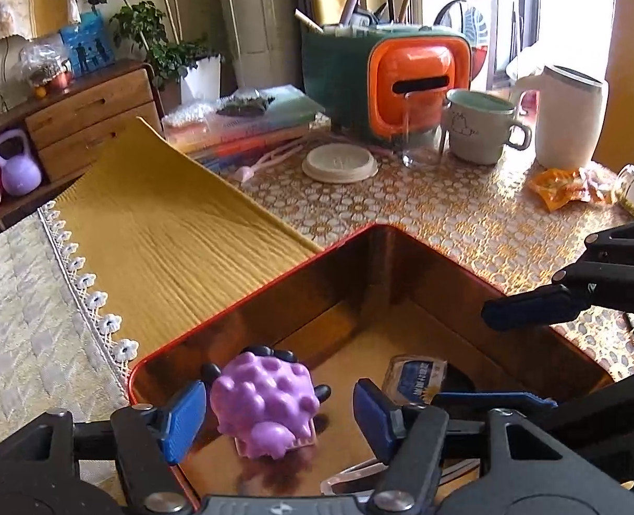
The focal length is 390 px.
[request] dist pixel [501, 221] to pixel [218, 394]? Use millimetres. Return JSON.
[reply] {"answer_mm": 308}
[request] What distance separates pixel [204, 218] from the camera? Use millimetres. Return JSON.
[reply] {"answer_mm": 372}
[request] Report the depth value at pixel [218, 394]. Use millimetres. Return JSON.
[reply] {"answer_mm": 166}
[request] Please tell me the depth of pixel [199, 244] as seen from the camera. Use millimetres. Return JSON.
[reply] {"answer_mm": 340}
[request] How far does the camera sit from pixel [612, 300]? Use millimetres. Return JSON.
[reply] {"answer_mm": 127}
[request] what is distance of pixel [400, 368] to the camera
Use millimetres. Return JSON.
[reply] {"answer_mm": 205}
[request] Where along the depth axis is pixel [115, 167], counting from the camera? Use millimetres. Return JSON.
[reply] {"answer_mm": 437}
